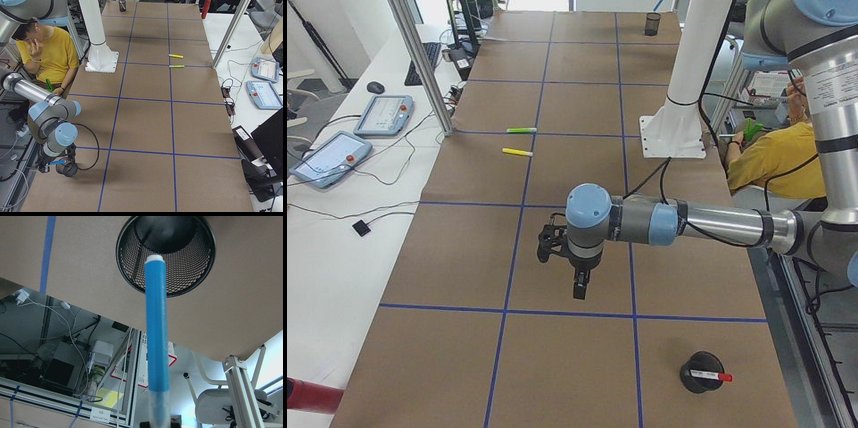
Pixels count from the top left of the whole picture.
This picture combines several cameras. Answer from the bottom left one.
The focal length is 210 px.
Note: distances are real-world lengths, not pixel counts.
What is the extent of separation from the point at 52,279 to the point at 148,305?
0.881ft

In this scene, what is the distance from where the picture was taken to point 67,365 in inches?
58.22

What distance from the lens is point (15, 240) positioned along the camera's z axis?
0.976 ft

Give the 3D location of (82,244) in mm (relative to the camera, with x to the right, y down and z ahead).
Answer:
(-83, -111, 294)

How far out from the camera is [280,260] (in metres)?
0.284

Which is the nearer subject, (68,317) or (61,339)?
(68,317)

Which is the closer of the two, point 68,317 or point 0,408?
point 0,408

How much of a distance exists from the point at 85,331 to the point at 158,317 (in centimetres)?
156.2

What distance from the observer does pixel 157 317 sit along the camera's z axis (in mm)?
128

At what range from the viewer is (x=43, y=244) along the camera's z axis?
0.983ft

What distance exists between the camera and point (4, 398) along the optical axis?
0.784m

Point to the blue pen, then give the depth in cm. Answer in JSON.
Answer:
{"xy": [157, 326], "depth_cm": 12.7}

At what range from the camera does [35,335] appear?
5.578ft

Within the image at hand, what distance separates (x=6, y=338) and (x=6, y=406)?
1.120 m

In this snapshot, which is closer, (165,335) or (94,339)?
(165,335)

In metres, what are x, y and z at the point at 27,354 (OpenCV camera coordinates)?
(-1.019, 0.287, 1.850)

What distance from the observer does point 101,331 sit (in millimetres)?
1611

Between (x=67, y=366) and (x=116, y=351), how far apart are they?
17.27 inches
